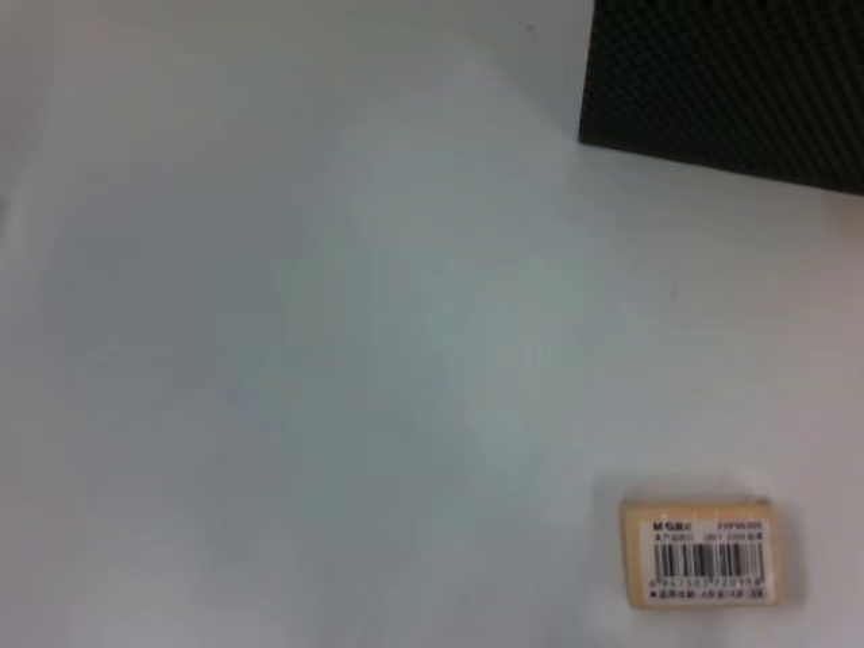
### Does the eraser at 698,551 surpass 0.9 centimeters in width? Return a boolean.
true

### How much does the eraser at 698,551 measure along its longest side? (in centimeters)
about 3.2 centimeters

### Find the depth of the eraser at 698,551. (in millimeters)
about 173 millimeters

